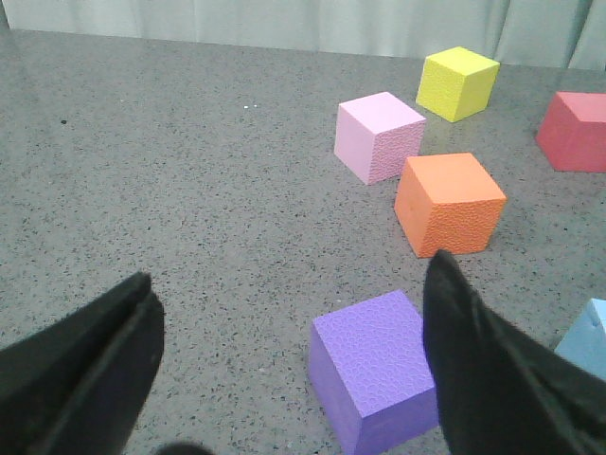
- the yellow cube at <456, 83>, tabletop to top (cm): 6
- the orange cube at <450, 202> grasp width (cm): 9
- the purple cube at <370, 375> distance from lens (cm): 24
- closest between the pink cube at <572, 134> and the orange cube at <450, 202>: orange cube
